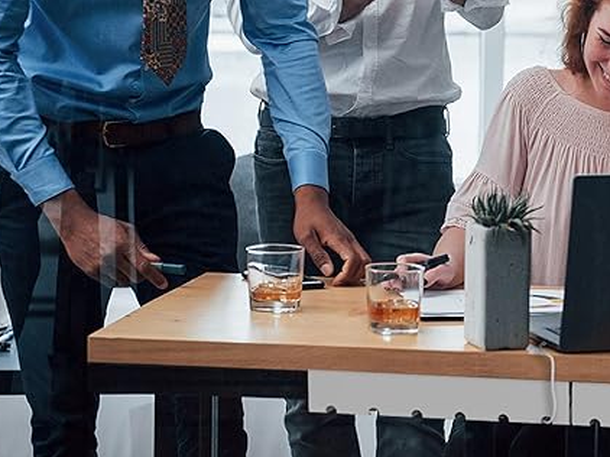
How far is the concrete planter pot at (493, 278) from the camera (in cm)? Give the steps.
Opposite edges: (497, 228), (495, 351)
True size ≈ 13.4 cm
Size in the image = sqrt((497 - 495)^2 + (351 - 228)^2) = 123 px
Focal length ≈ 1470 px
Distance = focal length * true size / size in the image = 1470 * 13.4 / 123 = 160.1 cm
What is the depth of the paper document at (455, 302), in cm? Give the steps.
Opposite edges: (421, 306), (562, 302)
True size ≈ 17.8 cm
Size in the image = sqrt((562 - 421)^2 + (306 - 302)^2) = 141 px
Distance = focal length * true size / size in the image = 1470 * 17.8 / 141 = 185.6 cm
